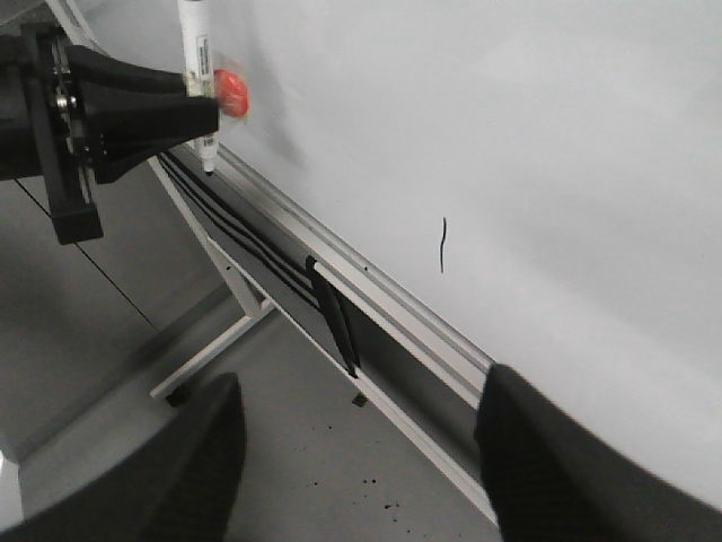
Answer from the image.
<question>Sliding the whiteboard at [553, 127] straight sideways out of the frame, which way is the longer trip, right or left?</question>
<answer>left</answer>
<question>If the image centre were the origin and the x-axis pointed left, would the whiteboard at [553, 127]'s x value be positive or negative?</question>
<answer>negative</answer>
